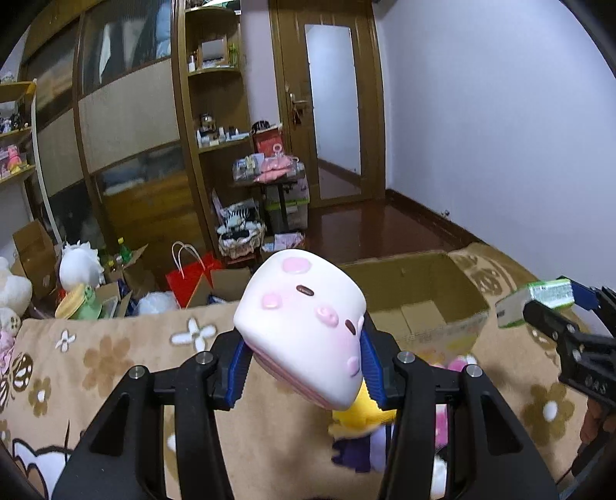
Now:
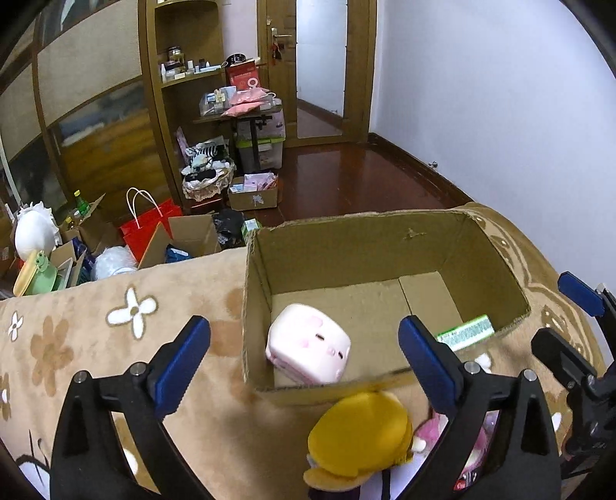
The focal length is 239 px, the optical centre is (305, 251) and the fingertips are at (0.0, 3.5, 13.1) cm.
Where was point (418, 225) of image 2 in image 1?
[409, 266]
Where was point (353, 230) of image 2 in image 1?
[359, 273]
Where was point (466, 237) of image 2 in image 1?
[444, 271]
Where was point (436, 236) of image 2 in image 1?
[423, 273]
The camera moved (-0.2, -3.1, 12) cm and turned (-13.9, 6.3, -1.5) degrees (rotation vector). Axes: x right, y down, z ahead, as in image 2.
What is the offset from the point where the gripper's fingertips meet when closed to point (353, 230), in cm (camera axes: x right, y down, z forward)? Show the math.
Match in image 1: (359, 273)
Lens distortion: too large to triangulate
Depth ≈ 22.8 cm
Right of the camera = (x - centre x) · depth / focal length = (353 - 305) · 22.8 / 239 = 4.6 cm
Down from the camera = (y - centre y) · depth / focal length = (230 - 251) · 22.8 / 239 = -2.0 cm
Offset = (right, down, depth) - fingertips = (4.6, -2.0, 22.8) - (0.0, 3.5, 13.1) = (4.6, -5.5, 9.7) cm
Would closing now pinch that exact spot? no
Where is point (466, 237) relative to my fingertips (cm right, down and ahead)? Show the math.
Match in image 1: (444, 271)
Lens distortion: too large to triangulate
Depth ≈ 23.3 cm
Right of the camera ≈ 18.9 cm
Down from the camera ≈ -1.7 cm
Offset = (right, down, depth) - fingertips = (18.9, -1.7, 23.3) - (0.0, 3.5, 13.1) = (18.9, -5.2, 10.2) cm
Would closing now pinch that exact spot? no
